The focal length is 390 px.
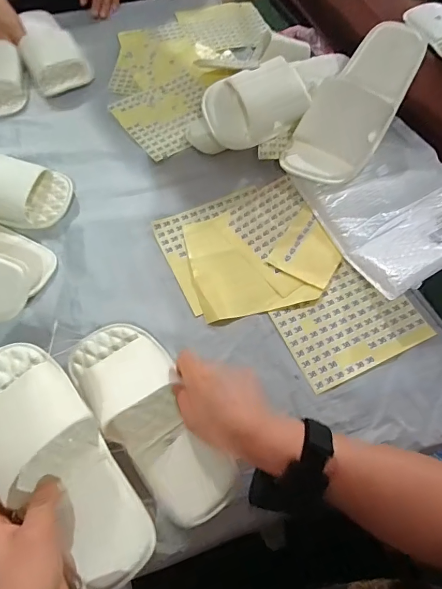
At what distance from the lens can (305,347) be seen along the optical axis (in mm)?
473

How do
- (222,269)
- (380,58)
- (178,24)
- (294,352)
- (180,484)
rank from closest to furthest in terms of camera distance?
(180,484), (294,352), (222,269), (380,58), (178,24)

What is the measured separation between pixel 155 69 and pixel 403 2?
430 mm

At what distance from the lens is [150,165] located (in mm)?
605

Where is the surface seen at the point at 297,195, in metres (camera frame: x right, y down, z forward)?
(0.113, -0.146, 0.579)

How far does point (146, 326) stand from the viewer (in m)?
0.483

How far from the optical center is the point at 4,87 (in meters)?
0.663

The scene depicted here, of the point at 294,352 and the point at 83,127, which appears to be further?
the point at 83,127

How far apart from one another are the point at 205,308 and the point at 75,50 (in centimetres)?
56.1

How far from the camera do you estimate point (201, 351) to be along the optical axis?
467mm

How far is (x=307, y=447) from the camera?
13.37 inches

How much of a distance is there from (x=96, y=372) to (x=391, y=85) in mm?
570

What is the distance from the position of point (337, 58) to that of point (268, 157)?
0.220 metres

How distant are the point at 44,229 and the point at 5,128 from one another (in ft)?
0.781

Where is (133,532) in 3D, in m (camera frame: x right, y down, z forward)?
(-0.079, 0.215, 0.355)

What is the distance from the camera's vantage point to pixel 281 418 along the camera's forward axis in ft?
1.216

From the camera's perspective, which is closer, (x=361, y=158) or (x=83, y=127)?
(x=361, y=158)

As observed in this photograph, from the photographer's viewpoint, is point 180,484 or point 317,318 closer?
point 180,484

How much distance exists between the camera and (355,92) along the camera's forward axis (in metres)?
0.528

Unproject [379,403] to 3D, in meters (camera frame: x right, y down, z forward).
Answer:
(0.179, 0.123, 0.445)

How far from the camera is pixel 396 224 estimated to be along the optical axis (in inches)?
20.44

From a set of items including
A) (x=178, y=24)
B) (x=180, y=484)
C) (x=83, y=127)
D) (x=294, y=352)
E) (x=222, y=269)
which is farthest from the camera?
(x=178, y=24)

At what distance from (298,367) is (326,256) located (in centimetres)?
16.2
